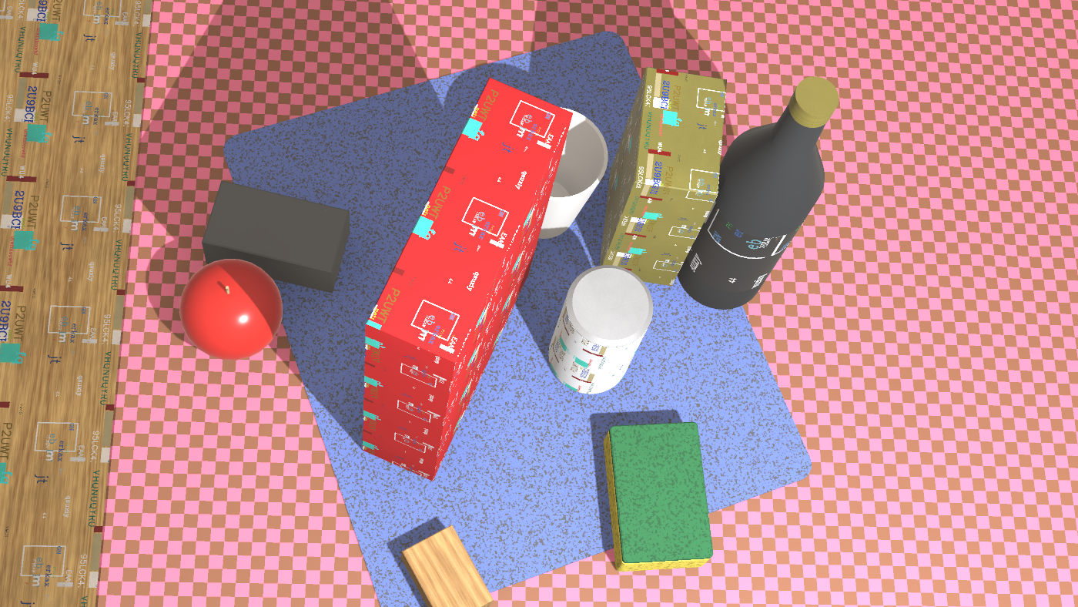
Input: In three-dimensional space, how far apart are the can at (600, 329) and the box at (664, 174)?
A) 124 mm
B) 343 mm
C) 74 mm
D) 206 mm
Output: A
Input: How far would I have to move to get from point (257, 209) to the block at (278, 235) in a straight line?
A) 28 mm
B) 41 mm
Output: A
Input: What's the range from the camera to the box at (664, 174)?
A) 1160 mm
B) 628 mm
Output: A
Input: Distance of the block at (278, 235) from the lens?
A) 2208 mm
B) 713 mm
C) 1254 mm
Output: C
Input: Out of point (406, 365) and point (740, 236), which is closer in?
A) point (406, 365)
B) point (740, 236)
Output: A
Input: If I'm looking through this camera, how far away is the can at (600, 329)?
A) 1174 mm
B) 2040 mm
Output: A
